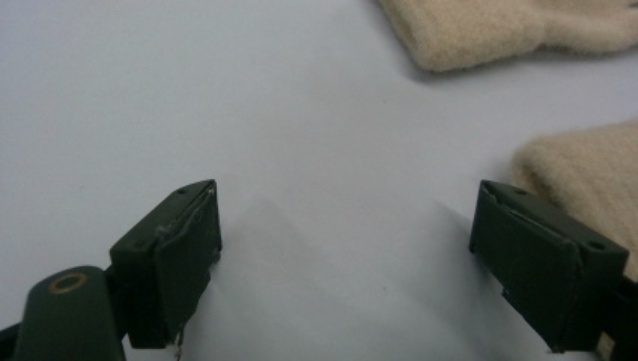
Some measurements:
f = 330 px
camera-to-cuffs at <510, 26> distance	5.0 in.
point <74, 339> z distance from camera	1.8 in.
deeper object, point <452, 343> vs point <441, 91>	Point <441, 91>.
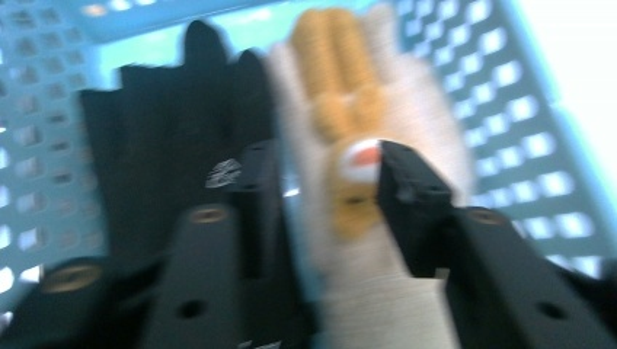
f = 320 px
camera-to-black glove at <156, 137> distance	5.9 in.
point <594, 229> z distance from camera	4.1 in.
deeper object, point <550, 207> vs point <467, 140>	Point <467, 140>.
